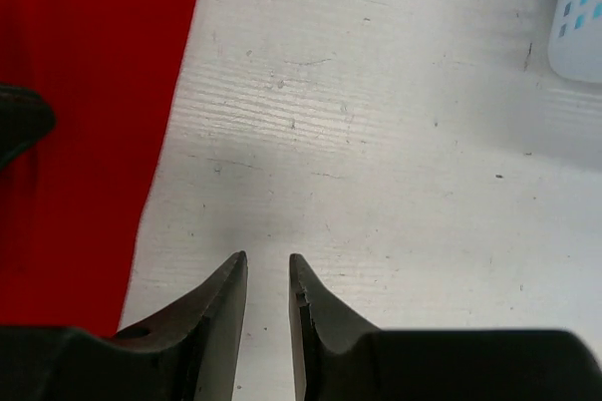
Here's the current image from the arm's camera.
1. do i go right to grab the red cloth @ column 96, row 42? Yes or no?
no
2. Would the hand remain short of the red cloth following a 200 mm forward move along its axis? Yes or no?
no
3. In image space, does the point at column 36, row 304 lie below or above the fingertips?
below
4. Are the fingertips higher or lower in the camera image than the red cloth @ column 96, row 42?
lower
